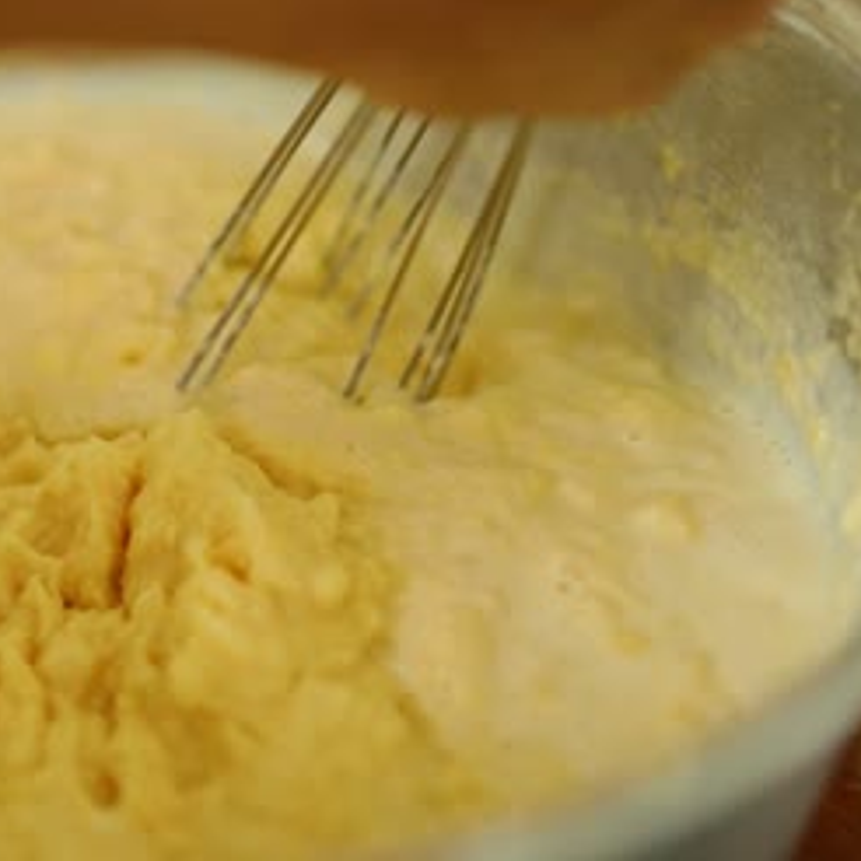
Looking through the camera, the metal whisk is about 477 mm away.
